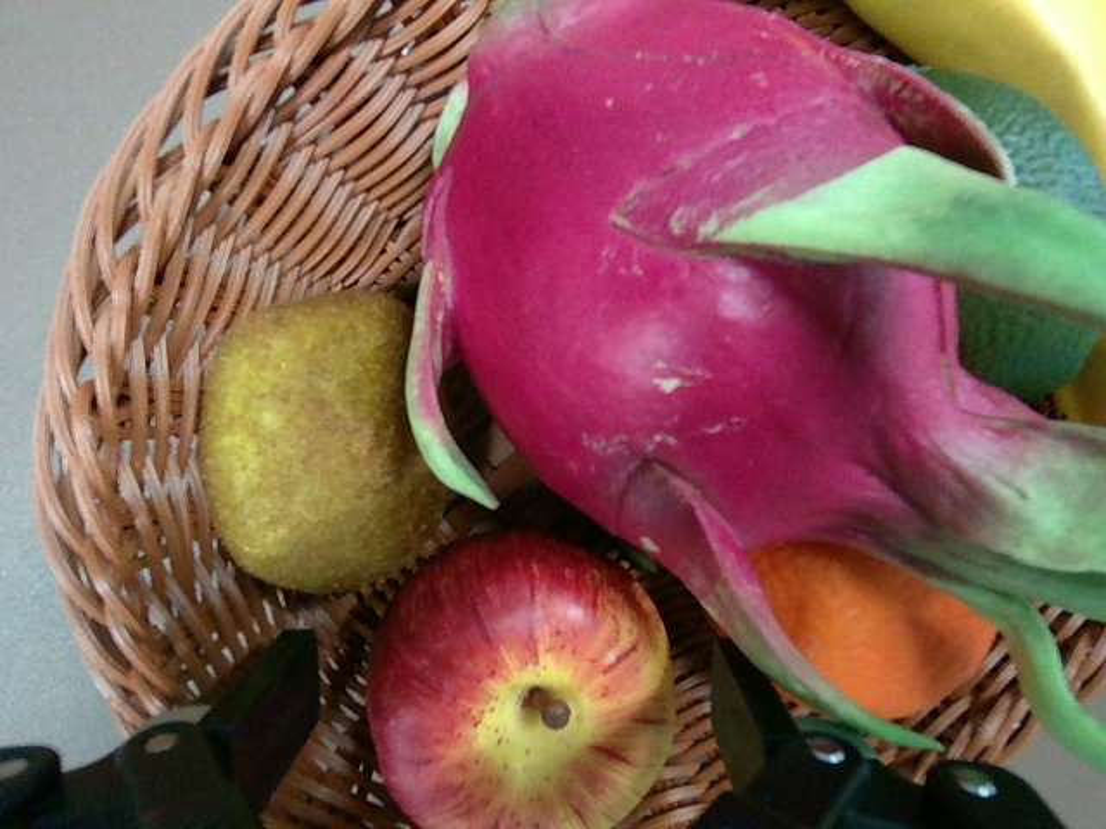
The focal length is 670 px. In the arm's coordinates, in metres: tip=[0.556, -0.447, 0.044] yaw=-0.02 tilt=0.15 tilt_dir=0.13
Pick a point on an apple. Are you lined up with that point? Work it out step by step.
Apple: pixel (519, 683)
Where the gripper would land: (516, 675)
Error right in the image ≈ -0.001 m
Error up in the image ≈ 0.010 m
Image right, in the arm's axes = (cos(yaw), sin(yaw)) = (cos(-0.02), sin(-0.02)) = (1.000, -0.020)
Image up, in the arm's axes = (-sin(yaw), cos(yaw)) = (0.020, 1.000)
Move = error right · image right + error up · image up = -0.001 · (1.000, -0.020) + 0.010 · (0.020, 1.000) = (-0.001, 0.010) m
Target = tip + move = (0.556, -0.447) + (-0.001, 0.010) = (0.555, -0.437) m
Distance to move = √((-0.001)² + 0.010²) = 0.010 m
Lined up (within 0.02 m)? 0.010 < 0.02, so yes
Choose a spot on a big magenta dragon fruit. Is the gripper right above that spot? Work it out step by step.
Big magenta dragon fruit: pixel (692, 311)
Where the gripper would land: (516, 675)
Error right in the image ≈ 0.023 m
Error up in the image ≈ 0.081 m
Image right, in the arm's axes = (cos(yaw), sin(yaw)) = (cos(-0.02), sin(-0.02)) = (1.000, -0.020)
Image up, in the arm's axes = (-sin(yaw), cos(yaw)) = (0.020, 1.000)
Move = error right · image right + error up · image up = 0.023 · (1.000, -0.020) + 0.081 · (0.020, 1.000) = (0.025, 0.081) m
Target = tip + move = (0.556, -0.447) + (0.025, 0.081) = (0.581, -0.366) m
Distance to move = √(0.025² + 0.081²) = 0.085 m
Lined up (within 0.02 m)? 0.085 ≥ 0.02, so no
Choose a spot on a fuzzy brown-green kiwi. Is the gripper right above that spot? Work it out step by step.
Fuzzy brown-green kiwi: pixel (317, 441)
Where the gripper would land: (516, 675)
Error right in the image ≈ -0.040 m
Error up in the image ≈ 0.061 m
Image right, in the arm's axes = (cos(yaw), sin(yaw)) = (cos(-0.02), sin(-0.02)) = (1.000, -0.020)
Image up, in the arm's axes = (-sin(yaw), cos(yaw)) = (0.020, 1.000)
Move = error right · image right + error up · image up = -0.040 · (1.000, -0.020) + 0.061 · (0.020, 1.000) = (-0.039, 0.062) m
Target = tip + move = (0.556, -0.447) + (-0.039, 0.062) = (0.517, -0.385) m
Distance to move = √((-0.039)² + 0.062²) = 0.073 m
Lined up (within 0.02 m)? 0.073 ≥ 0.02, so no
